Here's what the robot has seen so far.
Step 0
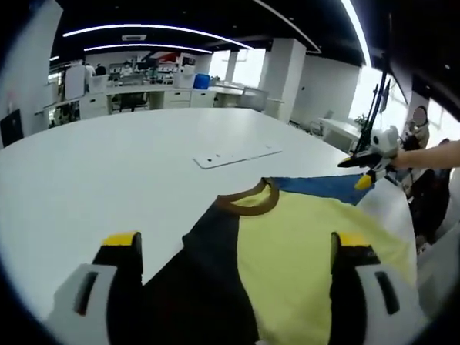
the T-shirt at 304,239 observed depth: 223 millimeters
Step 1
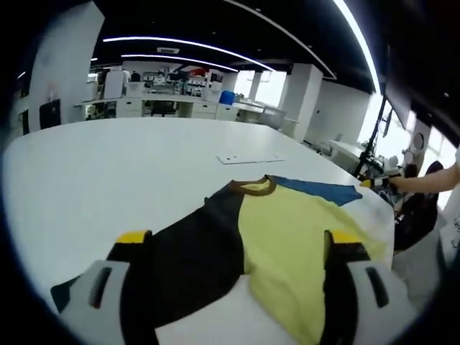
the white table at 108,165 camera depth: 297 millimeters
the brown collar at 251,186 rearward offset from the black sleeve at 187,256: 191 millimeters
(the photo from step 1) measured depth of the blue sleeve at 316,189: 445 millimeters
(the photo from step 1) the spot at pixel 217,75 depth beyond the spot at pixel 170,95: 2229 millimeters
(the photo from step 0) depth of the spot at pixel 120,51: 3914 millimeters
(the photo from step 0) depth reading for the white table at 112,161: 312 millimeters
